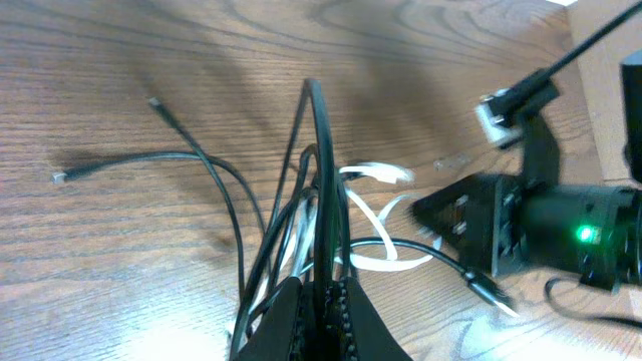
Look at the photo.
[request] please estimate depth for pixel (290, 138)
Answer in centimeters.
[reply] 34.6 centimeters
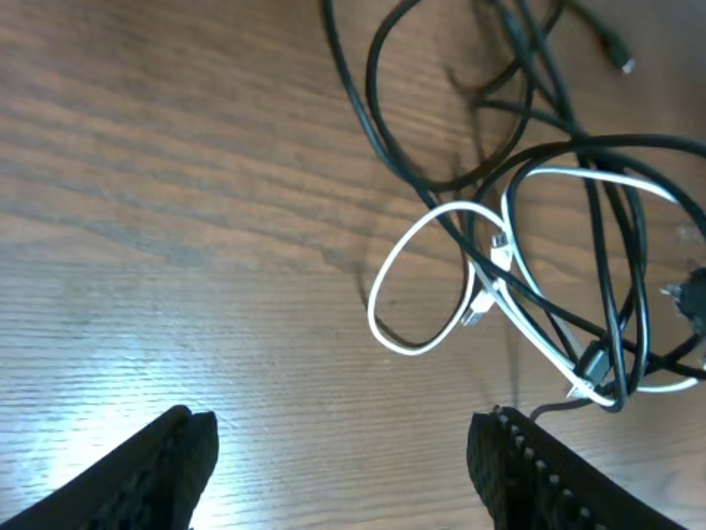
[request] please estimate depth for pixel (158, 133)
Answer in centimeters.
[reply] 20.9 centimeters
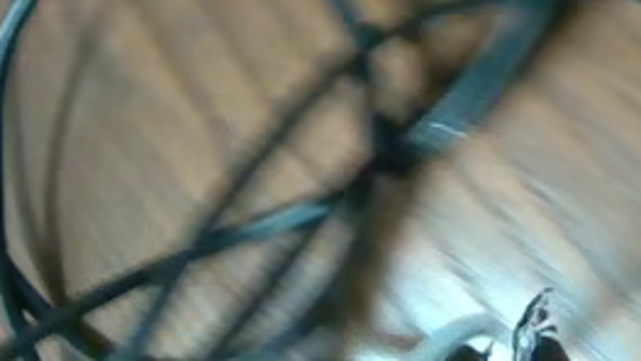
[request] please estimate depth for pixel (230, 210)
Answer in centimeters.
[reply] 18.0 centimeters
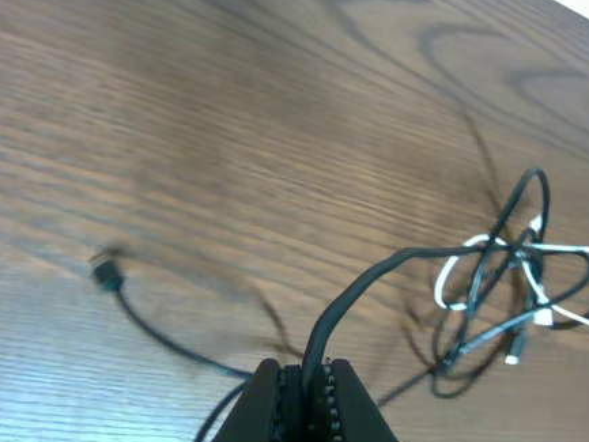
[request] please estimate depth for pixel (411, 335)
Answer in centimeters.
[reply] 35.9 centimeters
